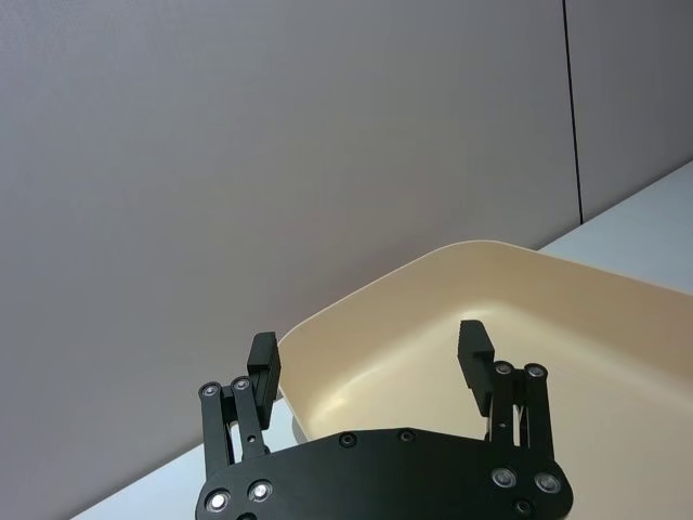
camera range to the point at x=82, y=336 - 30 centimeters
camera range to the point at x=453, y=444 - 12 centimeters
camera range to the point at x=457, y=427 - 31 centimeters
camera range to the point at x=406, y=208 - 42 centimeters
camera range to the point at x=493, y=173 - 46 centimeters
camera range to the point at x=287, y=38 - 32 centimeters
